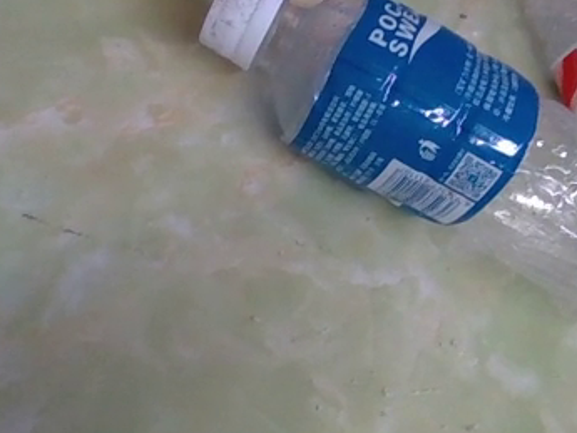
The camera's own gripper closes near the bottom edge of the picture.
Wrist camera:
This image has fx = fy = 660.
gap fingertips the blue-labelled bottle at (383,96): 13 cm.
